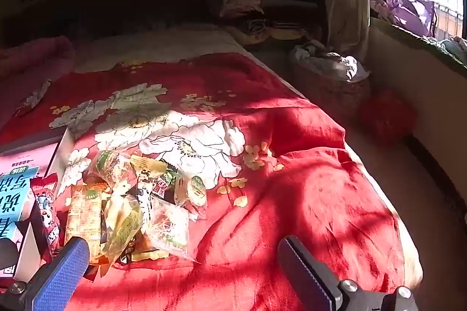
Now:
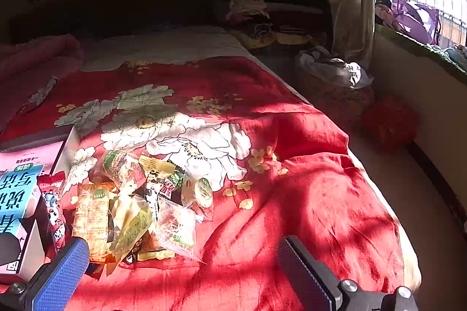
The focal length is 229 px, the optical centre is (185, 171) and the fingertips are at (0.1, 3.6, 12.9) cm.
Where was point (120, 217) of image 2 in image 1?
[112, 218]
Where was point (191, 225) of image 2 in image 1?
[184, 224]
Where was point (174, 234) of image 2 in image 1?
[166, 234]
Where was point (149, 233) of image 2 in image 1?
[142, 233]
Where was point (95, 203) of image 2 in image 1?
[87, 205]
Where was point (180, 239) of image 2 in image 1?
[173, 239]
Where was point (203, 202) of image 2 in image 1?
[197, 200]
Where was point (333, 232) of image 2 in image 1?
[330, 229]
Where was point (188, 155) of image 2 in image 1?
[181, 153]
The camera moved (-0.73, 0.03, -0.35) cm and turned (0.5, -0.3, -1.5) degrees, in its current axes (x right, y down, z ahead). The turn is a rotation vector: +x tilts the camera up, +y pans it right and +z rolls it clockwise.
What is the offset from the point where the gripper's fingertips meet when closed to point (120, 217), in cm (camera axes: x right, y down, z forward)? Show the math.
In image 1: (112, 218)
Lens distortion: small
Without the rotation = (112, 218) rotated by (-0.5, 0.3, 1.5) degrees = (112, 218)
Shift in x = 112 - 120 = -8 px, too small to triangulate
Estimated depth ≈ 21.5 cm
Right of the camera ≈ -6.4 cm
Down from the camera ≈ 4.6 cm
From the fingertips = (right, down, depth) - fingertips = (-6.4, 4.6, 21.5) - (0.1, 3.6, 12.9) = (-6.5, 1.0, 8.6) cm
Is that point where the fingertips would close? no
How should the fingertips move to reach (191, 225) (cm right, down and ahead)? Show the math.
In image 1: (184, 224)
Lens distortion: small
Without the rotation = (184, 224) rotated by (-0.5, 0.3, 1.5) degrees = (184, 226)
Shift in x = 184 - 191 = -7 px, too small to triangulate
Estimated depth ≈ 21.7 cm
Right of the camera = (x - centre x) · depth / focal length = (191 - 185) · 21.7 / 229 = 0.6 cm
Down from the camera = (y - centre y) · depth / focal length = (225 - 171) · 21.7 / 229 = 5.1 cm
From the fingertips = (right, down, depth) - fingertips = (0.6, 5.1, 21.7) - (0.1, 3.6, 12.9) = (0.5, 1.5, 8.8) cm
Is that point where the fingertips would close? no
